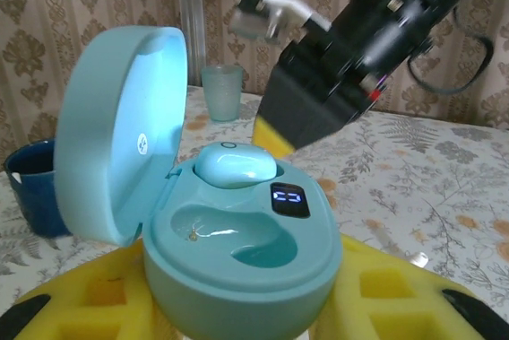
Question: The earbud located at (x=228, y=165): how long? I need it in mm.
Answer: 21

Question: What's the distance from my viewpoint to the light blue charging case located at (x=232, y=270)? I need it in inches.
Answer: 2.2

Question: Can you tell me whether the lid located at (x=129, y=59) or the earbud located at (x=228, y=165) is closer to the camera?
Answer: lid

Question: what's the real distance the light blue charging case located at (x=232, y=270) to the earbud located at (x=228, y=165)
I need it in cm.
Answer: 3.3

